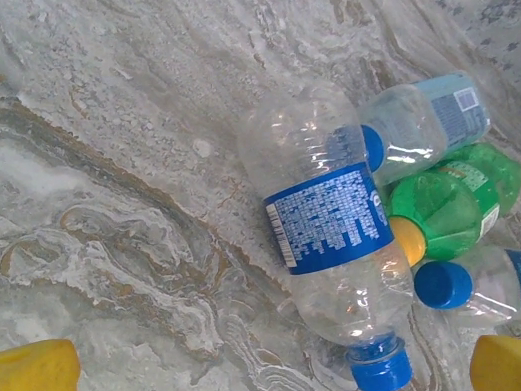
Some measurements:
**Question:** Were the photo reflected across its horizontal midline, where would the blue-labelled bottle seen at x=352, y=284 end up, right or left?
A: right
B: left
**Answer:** A: right

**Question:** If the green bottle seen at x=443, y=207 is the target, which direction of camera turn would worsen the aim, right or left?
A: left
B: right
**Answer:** A: left

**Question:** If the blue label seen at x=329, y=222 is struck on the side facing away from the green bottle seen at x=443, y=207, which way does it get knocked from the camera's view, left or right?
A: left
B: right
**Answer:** B: right

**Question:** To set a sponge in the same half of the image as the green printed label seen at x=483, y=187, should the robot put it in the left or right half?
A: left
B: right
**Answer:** B: right

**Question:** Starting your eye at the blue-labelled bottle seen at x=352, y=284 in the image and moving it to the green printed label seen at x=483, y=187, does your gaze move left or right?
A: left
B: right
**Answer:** B: right

